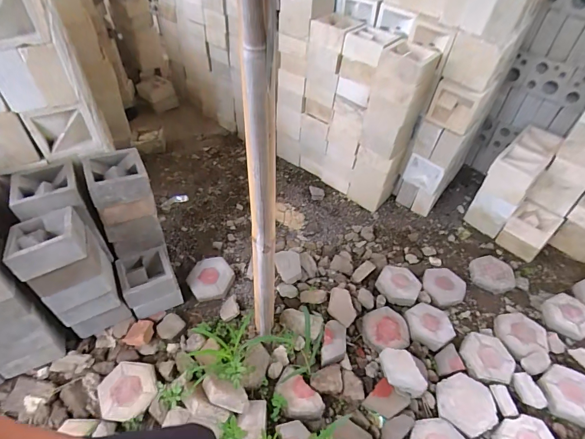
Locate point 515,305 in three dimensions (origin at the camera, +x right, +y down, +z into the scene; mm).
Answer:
(1113, 427, 1730)

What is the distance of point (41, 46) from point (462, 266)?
2038 millimetres

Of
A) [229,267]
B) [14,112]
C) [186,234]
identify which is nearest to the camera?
[14,112]

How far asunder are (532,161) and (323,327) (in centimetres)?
134.8

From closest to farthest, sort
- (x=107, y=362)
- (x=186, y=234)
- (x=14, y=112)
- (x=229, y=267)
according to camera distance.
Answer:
(x=14, y=112)
(x=107, y=362)
(x=229, y=267)
(x=186, y=234)

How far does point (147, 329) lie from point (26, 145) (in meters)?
0.825

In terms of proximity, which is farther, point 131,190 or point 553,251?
point 553,251

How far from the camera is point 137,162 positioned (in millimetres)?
1325

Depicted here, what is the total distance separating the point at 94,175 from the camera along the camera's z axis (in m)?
1.287

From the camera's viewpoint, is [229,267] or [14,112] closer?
[14,112]

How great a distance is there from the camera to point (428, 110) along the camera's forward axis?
1811 mm

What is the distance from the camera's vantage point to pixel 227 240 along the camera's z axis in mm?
1855

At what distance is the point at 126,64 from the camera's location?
2.429 metres

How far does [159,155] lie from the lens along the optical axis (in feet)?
7.377

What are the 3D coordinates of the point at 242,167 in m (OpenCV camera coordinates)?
(-0.338, -0.353, 2.344)

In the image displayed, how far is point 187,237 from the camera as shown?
1865 mm

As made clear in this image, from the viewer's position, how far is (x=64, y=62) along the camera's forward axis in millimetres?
1123

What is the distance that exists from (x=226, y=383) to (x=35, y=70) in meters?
1.217

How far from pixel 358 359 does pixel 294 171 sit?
4.225 feet

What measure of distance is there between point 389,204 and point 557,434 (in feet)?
4.413

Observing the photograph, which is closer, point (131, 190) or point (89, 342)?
point (131, 190)

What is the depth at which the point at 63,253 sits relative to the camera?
1105mm

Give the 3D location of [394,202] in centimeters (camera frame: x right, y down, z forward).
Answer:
(66.7, -10.9, 226.9)
